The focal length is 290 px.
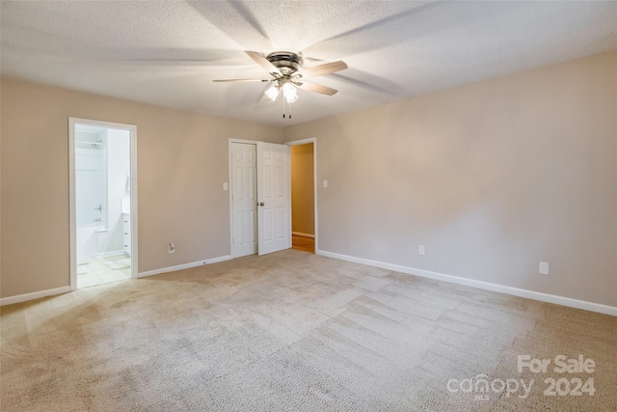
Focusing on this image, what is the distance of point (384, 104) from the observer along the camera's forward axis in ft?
13.6

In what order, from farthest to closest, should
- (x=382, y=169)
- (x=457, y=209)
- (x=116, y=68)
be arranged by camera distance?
(x=382, y=169), (x=457, y=209), (x=116, y=68)

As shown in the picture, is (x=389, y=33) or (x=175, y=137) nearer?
(x=389, y=33)

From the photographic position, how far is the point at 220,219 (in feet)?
15.9

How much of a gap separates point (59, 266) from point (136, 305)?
126 centimetres

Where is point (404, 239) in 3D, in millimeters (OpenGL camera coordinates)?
(1365, -480, -4070)

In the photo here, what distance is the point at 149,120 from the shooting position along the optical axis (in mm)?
4043

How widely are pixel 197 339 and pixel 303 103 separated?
3.22 metres

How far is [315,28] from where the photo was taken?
7.12ft

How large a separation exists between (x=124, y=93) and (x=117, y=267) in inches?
107

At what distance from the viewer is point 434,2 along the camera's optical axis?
6.17ft

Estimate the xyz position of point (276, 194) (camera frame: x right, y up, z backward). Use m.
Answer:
(-0.62, 0.22, -5.53)

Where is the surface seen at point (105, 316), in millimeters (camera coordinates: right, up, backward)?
(-1973, -1078, -2781)

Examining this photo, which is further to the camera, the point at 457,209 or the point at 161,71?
the point at 457,209

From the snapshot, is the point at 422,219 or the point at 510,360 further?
the point at 422,219

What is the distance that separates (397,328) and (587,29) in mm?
2815

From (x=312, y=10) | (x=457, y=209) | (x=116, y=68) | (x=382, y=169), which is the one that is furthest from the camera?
(x=382, y=169)

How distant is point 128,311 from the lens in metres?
2.91

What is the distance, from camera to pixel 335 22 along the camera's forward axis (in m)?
2.10

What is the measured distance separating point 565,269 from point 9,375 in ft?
15.5

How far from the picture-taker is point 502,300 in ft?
10.0

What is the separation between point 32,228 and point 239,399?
3.27 metres

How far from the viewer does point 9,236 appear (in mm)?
3121
